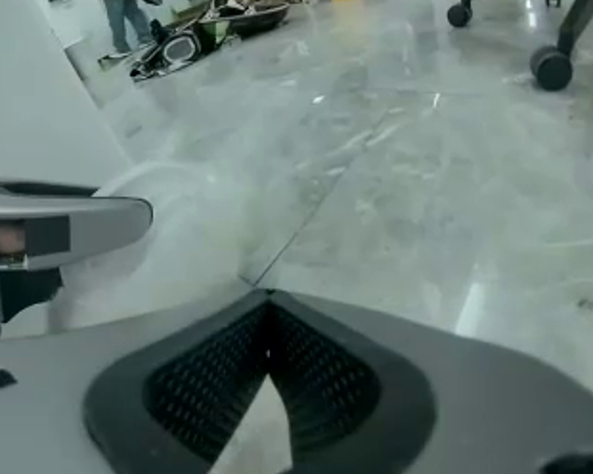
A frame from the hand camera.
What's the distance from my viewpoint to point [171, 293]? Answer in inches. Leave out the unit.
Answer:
6.6
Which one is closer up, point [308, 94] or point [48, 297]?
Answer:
point [48, 297]
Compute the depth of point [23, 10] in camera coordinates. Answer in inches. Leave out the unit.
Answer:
5.5
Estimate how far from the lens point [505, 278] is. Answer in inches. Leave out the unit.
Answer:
8.7
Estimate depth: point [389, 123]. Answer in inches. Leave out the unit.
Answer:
15.3
